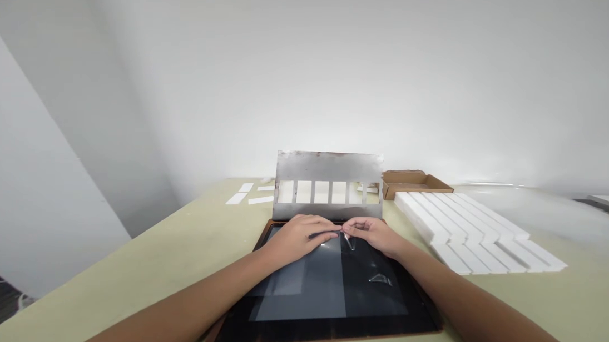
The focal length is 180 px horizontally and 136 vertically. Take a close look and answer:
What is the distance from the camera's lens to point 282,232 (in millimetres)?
338

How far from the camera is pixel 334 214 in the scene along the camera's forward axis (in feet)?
1.513

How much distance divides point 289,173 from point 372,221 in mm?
257

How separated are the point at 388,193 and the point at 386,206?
0.062 m

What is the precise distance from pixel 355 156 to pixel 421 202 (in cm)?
28.6

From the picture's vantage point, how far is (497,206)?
0.548 m

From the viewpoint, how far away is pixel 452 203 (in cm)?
46.8

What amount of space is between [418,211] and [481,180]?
1.847 feet

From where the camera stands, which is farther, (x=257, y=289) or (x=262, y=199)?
(x=262, y=199)

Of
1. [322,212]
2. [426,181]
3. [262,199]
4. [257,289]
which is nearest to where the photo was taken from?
[257,289]

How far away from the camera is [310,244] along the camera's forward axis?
0.334 metres

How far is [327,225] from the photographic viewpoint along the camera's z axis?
1.139ft

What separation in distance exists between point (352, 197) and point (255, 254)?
0.867 feet

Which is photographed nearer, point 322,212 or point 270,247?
point 270,247

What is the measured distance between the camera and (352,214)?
45.8 centimetres

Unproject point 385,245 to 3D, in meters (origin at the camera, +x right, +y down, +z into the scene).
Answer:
(0.148, 0.183, 0.307)

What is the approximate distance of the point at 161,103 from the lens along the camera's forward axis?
0.736m

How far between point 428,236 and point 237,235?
446mm

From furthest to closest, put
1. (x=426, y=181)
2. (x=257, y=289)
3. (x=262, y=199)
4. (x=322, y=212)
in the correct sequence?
1. (x=426, y=181)
2. (x=262, y=199)
3. (x=322, y=212)
4. (x=257, y=289)

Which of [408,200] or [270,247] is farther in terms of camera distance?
[408,200]

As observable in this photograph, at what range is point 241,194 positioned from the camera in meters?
0.657

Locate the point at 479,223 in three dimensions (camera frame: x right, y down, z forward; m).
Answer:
(0.446, 0.184, 0.377)

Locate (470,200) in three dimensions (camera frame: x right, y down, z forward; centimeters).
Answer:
(54.6, 13.3, 48.9)
